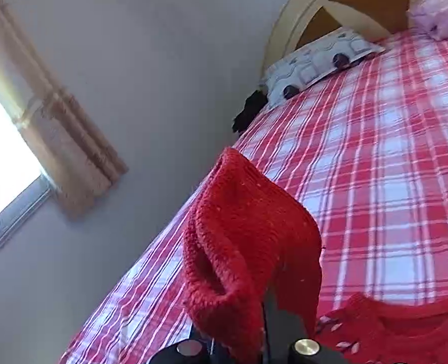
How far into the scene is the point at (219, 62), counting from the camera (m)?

2.171m.

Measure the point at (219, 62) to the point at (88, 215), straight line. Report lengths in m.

1.399m.

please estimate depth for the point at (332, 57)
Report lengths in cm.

131.6cm.

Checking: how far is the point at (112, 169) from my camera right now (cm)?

160.9cm.

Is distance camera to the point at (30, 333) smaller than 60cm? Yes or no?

No.

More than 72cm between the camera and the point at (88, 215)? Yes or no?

Yes.

